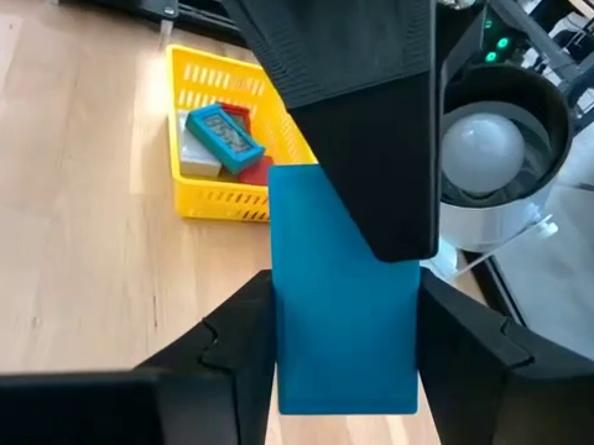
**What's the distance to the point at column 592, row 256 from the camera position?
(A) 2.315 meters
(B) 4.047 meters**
A

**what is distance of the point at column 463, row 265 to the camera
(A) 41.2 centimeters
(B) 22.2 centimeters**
A

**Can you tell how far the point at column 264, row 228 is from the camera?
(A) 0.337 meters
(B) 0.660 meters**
A

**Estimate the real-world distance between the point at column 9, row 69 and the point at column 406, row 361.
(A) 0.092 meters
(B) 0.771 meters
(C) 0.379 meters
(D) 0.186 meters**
C

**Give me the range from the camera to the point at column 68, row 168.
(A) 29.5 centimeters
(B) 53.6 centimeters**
A

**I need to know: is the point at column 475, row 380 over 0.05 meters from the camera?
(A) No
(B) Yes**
B

